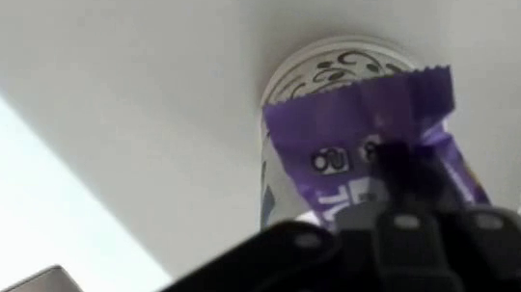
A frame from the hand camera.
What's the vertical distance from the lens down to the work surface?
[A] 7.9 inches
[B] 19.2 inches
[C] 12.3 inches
C

